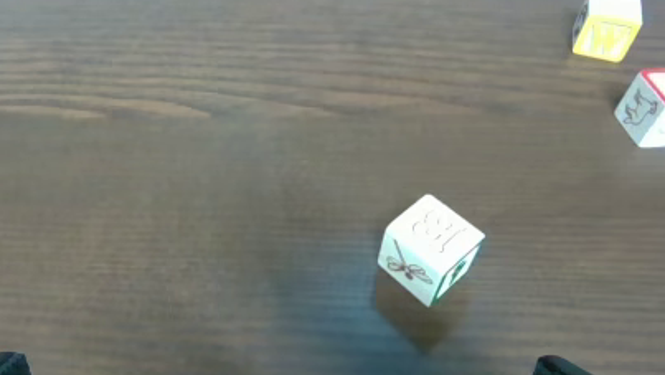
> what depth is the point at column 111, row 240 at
9.7 inches.
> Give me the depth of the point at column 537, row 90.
13.4 inches.
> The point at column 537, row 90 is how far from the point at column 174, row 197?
8.9 inches.
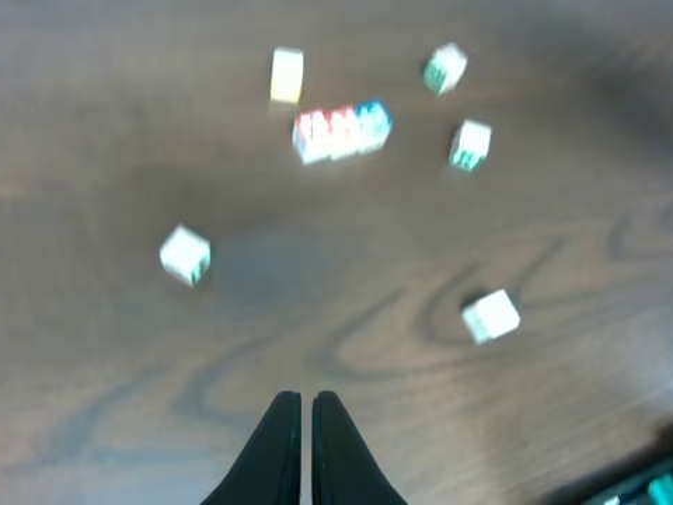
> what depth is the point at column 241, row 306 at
15.1 inches.
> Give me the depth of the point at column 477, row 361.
16.1 inches.
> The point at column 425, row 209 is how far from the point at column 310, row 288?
5.7 inches.
